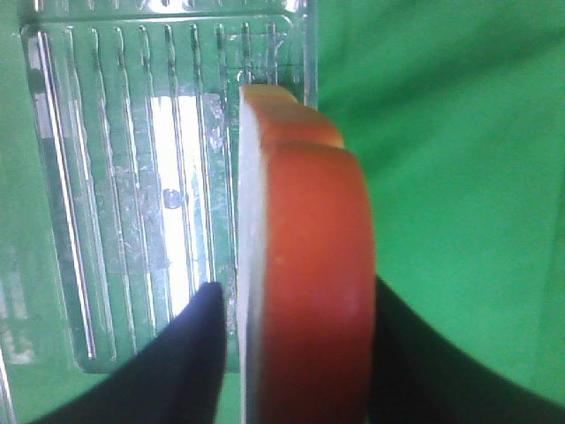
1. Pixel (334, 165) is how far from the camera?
3.2 in
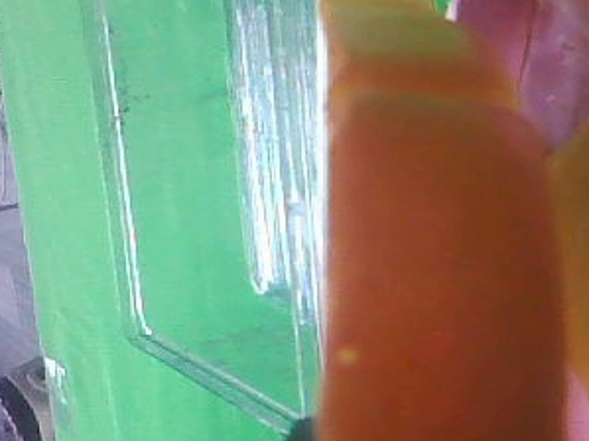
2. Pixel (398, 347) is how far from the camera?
2.8 in
